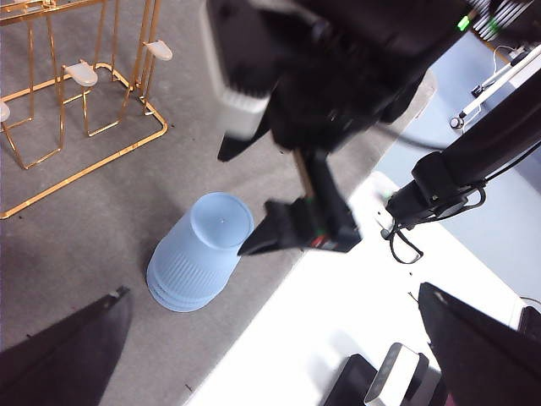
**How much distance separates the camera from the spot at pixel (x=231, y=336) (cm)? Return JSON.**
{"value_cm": 43.8}

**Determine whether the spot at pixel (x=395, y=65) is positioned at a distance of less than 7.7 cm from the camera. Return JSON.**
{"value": false}

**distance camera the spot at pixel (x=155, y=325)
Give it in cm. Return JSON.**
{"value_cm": 41.1}

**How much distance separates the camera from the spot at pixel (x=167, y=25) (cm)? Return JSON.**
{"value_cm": 62.0}

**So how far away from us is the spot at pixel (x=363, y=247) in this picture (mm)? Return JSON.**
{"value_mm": 577}

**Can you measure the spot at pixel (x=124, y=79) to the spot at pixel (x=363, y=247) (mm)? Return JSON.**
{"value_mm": 421}

